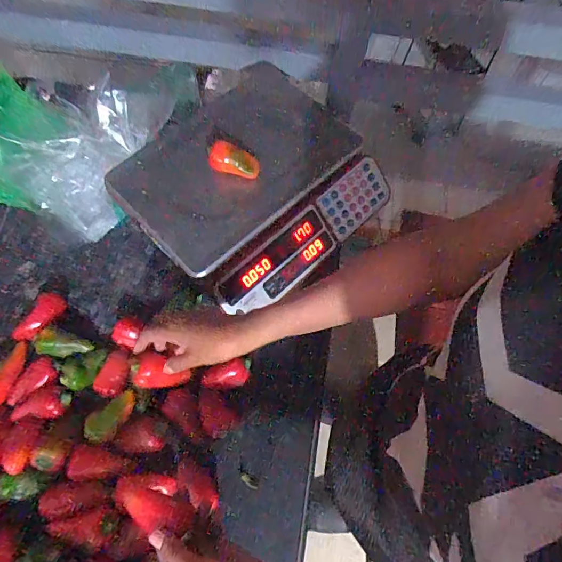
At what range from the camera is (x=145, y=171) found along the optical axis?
59.1 cm

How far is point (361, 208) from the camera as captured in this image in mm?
647

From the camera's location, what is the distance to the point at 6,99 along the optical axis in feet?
2.099

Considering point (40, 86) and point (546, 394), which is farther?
point (40, 86)

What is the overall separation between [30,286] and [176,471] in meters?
0.368

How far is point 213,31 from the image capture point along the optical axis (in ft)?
2.149

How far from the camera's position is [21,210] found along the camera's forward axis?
66.3cm

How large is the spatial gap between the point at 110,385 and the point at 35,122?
1.475 feet

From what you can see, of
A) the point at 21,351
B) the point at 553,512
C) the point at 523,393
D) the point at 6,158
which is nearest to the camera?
the point at 553,512

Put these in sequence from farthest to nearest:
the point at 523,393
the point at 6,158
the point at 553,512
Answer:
the point at 6,158
the point at 523,393
the point at 553,512

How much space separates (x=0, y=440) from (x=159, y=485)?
0.691 ft

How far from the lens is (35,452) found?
1.652ft

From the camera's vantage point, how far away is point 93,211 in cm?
66.8

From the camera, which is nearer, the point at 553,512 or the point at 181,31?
the point at 553,512

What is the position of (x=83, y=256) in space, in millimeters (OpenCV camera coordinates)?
(-327, -40, 656)

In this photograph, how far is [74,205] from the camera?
2.196 ft

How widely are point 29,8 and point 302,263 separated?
616 mm

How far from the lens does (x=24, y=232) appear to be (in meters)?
0.658

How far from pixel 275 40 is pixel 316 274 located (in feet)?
1.274

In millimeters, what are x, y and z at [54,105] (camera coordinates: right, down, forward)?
(-388, -300, 678)

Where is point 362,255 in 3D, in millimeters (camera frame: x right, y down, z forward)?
(133, -41, 647)

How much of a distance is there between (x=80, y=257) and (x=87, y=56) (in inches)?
13.69

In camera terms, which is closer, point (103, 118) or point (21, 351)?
point (21, 351)
